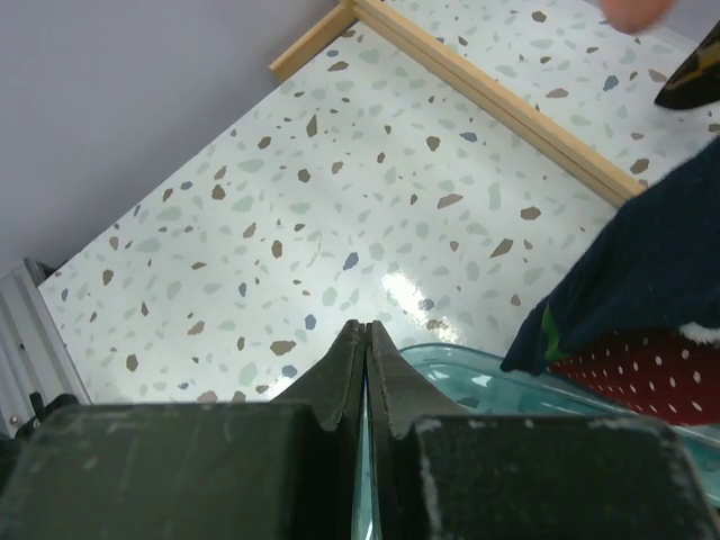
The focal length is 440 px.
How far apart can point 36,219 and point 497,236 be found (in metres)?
0.532

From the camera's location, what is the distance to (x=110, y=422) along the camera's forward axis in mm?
33

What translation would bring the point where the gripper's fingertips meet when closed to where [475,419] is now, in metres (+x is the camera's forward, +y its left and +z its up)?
(-0.116, -0.009, 0.007)

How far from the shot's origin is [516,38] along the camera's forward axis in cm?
50.3

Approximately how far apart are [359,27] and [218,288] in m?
0.375

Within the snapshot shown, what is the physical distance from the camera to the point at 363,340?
12.3 centimetres

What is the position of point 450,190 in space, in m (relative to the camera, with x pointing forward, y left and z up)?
(0.455, -0.084, 0.089)

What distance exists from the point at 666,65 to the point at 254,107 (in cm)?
46.3

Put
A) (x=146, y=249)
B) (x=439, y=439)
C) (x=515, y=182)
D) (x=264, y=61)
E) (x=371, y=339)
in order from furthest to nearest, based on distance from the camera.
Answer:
1. (x=264, y=61)
2. (x=146, y=249)
3. (x=515, y=182)
4. (x=371, y=339)
5. (x=439, y=439)

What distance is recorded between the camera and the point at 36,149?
0.469m

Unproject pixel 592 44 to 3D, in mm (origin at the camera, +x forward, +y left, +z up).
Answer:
(479, -244, 254)

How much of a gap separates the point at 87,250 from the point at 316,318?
1.043 feet

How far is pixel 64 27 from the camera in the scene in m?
0.412

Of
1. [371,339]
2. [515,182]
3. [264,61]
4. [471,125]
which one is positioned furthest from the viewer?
[264,61]

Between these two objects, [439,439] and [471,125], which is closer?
[439,439]

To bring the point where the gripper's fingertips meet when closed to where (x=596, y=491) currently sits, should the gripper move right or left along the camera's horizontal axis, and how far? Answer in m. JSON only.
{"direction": "right", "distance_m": 0.017}

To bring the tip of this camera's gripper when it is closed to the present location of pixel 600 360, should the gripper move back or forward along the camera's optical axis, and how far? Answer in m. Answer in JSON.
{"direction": "forward", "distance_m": 0.073}

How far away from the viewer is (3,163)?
18.13 inches

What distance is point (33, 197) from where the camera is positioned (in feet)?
1.647

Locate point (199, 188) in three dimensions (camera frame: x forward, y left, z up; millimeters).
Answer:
(531, 204, 106)

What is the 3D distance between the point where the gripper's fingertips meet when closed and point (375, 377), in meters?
0.055

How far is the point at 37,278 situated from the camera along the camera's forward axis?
54.1 centimetres

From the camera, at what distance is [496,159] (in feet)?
1.495

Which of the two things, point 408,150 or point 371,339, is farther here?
point 408,150

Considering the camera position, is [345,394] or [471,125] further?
[471,125]

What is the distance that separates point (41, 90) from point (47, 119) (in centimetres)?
3.2

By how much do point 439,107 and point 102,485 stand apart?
516mm
